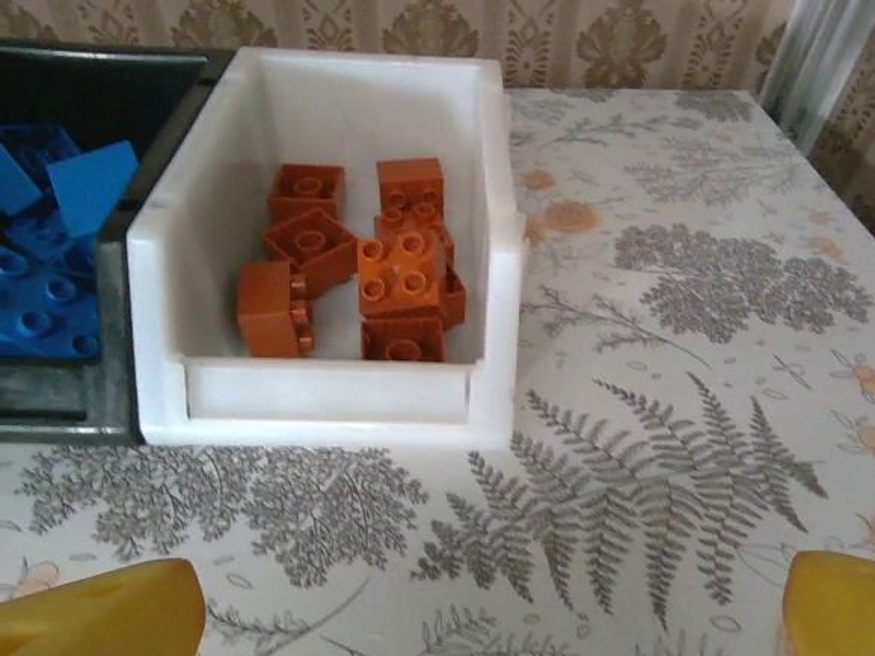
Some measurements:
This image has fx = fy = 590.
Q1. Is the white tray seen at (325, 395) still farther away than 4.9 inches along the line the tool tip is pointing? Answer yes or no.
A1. no

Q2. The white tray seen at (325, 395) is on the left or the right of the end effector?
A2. left

